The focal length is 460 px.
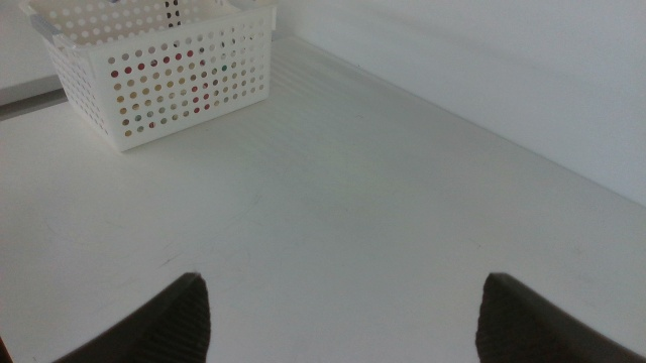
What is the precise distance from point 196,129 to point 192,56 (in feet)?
0.352

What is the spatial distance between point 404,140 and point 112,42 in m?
0.379

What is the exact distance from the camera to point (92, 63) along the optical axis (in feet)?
1.579

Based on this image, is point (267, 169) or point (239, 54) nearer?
point (267, 169)

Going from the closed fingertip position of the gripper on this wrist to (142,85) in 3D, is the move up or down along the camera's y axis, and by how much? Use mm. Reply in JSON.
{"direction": "up", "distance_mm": 144}

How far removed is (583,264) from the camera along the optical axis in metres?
0.475

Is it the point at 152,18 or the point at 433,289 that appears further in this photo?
the point at 152,18

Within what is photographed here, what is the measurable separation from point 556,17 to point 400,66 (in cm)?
25.7

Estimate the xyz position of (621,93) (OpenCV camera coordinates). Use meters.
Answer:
(0.345, -0.101, 0.530)

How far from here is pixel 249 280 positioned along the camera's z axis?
17.33 inches

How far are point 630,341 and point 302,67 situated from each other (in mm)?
607

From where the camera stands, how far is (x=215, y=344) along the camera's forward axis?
1.272ft

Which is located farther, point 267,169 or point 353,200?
point 267,169

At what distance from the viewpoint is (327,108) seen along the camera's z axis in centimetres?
69.5

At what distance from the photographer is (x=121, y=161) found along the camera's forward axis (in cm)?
57.3

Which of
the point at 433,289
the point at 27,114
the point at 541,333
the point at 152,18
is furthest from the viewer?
the point at 152,18

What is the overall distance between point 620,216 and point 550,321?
1.775 feet

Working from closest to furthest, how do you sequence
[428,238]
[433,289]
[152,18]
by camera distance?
[433,289], [428,238], [152,18]

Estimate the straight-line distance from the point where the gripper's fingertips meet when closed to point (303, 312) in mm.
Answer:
311

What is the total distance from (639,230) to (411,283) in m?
0.285

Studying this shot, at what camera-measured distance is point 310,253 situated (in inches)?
18.54

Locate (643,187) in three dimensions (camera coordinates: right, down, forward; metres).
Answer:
(0.385, 0.008, 0.549)

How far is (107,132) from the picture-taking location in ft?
1.869

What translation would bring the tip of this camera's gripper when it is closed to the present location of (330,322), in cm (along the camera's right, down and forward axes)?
(0.1, 9.5, 29.1)

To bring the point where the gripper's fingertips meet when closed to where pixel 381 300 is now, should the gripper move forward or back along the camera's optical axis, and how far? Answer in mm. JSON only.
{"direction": "forward", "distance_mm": 311}

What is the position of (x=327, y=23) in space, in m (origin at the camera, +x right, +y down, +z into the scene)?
(0.009, -0.289, 0.843)

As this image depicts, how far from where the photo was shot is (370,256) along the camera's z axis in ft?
1.544
